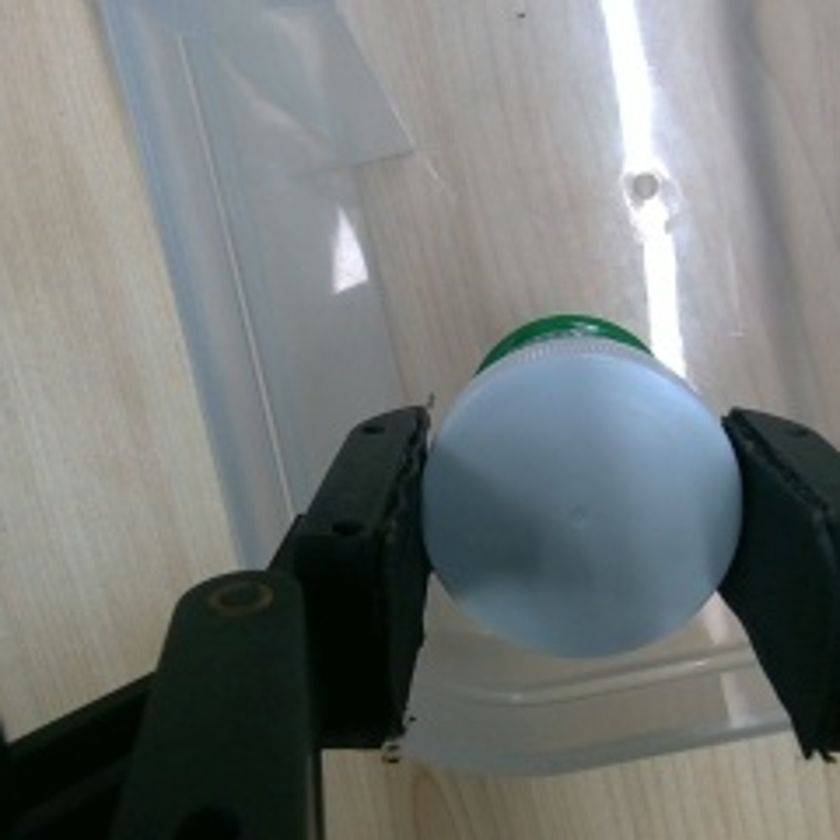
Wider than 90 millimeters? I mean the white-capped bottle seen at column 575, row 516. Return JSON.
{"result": false}
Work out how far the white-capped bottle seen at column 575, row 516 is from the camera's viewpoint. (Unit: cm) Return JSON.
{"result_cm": 8.9}
